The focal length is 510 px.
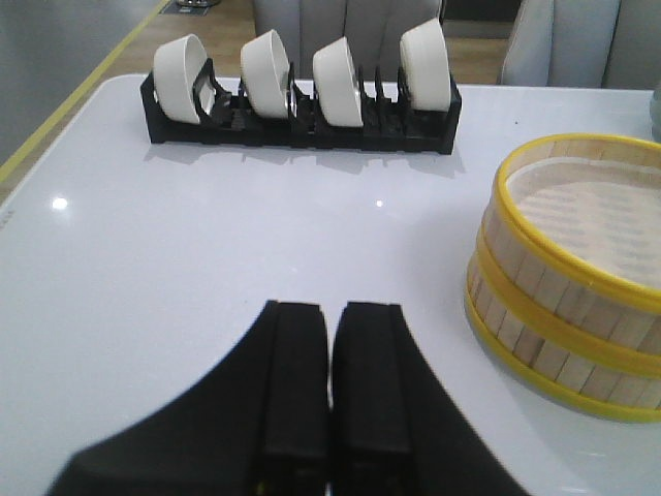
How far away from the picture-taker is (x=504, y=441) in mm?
369

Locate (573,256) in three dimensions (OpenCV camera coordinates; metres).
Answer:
(0.158, 0.021, 0.333)

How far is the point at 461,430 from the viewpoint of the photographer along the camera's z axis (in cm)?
7.8

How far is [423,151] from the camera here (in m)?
0.684

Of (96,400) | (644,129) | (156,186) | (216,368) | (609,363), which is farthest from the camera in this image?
(644,129)

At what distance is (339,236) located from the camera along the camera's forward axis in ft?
1.780

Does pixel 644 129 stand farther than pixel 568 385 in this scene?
Yes

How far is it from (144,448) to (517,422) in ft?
1.228

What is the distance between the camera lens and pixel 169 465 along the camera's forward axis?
0.064 meters

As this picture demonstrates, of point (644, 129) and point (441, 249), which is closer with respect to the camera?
point (441, 249)

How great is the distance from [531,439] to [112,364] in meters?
0.324

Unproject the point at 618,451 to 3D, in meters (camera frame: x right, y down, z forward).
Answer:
(0.206, 0.162, 0.367)

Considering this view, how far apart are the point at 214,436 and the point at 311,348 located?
3.0 centimetres

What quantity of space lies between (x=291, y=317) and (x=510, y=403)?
34.3cm

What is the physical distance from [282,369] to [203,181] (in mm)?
547

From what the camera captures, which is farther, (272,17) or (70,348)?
(272,17)

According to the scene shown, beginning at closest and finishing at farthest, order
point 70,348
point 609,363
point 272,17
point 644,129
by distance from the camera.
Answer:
point 609,363, point 70,348, point 644,129, point 272,17

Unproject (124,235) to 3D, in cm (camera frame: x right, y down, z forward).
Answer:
(-21.4, 1.0, 52.6)

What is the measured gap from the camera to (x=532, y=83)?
940 millimetres

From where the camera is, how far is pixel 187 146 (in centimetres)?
67.2

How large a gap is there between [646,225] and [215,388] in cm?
39.7

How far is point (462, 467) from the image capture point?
7.0 cm

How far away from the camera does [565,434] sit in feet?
1.230
